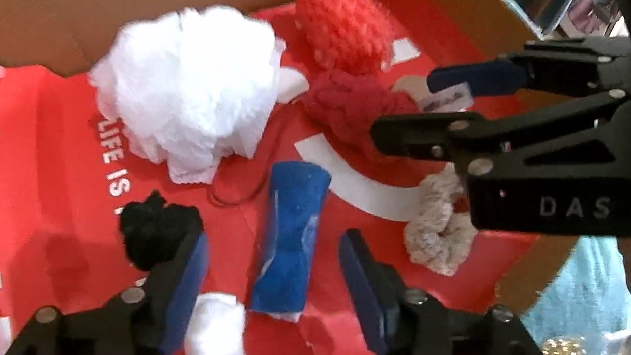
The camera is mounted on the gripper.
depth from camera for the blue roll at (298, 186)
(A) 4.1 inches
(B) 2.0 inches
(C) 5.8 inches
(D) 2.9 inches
(C) 5.8 inches
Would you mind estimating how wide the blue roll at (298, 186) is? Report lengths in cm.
2.3 centimeters
